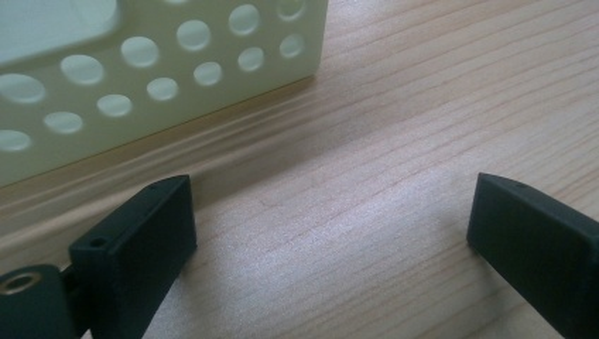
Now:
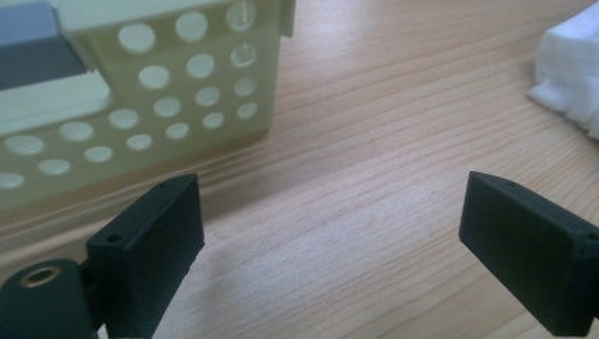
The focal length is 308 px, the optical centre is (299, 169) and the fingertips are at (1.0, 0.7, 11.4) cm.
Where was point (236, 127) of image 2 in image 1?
[279, 70]
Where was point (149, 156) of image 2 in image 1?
[176, 109]
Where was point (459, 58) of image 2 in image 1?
out of view
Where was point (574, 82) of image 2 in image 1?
out of view
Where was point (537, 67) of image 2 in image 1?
out of view
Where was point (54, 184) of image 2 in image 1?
[68, 146]
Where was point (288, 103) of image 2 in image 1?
[339, 45]
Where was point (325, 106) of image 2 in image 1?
[382, 46]
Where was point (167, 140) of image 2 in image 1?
[196, 87]
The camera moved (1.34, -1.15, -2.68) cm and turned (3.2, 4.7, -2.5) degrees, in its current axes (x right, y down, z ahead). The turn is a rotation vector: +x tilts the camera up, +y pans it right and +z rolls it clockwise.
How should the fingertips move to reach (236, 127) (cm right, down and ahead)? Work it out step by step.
Match in image 1: (279, 70)
Lens distortion: small
Without the rotation = (279, 70) rotated by (-3.2, -4.7, 2.5) degrees = (258, 87)
Parallax in y = 87 - 127 = -40 px
Pixels from centre = 87 - 169 = -82 px
Depth = (focal length * move down - pixels from centre * move ahead) / parallax = (308 * (-1.15) - (-82) * (-2.68)) / (-40) = (-354.2 - 219.76) / (-40) = -573.96 / (-40) = 14.3 cm
Right of the camera = (x - centre x) * depth / focal length = (236 - 299) * 14.3 / 308 = -2.9 cm
Down from the camera = (y - centre y) * depth / focal length = (127 - 169) * 14.3 / 308 = -2.0 cm
From the fingertips = (right, down, depth) - fingertips = (-2.9, -2.0, 14.3) - (1.0, 0.7, 11.4) = (-3.9, -2.7, 2.9) cm
Between the fingers? no
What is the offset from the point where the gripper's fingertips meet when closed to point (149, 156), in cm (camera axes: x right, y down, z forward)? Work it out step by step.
Match in image 1: (176, 109)
Lens distortion: small
Without the rotation = (176, 109) rotated by (-3.2, -4.7, 2.5) degrees = (150, 119)
Parallax in y = 119 - 156 = -37 px
Pixels from centre = 119 - 169 = -50 px
Depth = (focal length * move down - pixels from centre * move ahead) / parallax = (308 * (-1.15) - (-50) * (-2.68)) / (-37) = (-354.2 - 134) / (-37) = -488.2 / (-37) = 13.2 cm
Right of the camera = (x - centre x) * depth / focal length = (149 - 299) * 13.2 / 308 = -6.4 cm
Down from the camera = (y - centre y) * depth / focal length = (156 - 169) * 13.2 / 308 = -0.6 cm
From the fingertips = (right, down, depth) - fingertips = (-6.4, -0.6, 13.2) - (1.0, 0.7, 11.4) = (-7.4, -1.3, 1.8) cm
Between the fingers? no
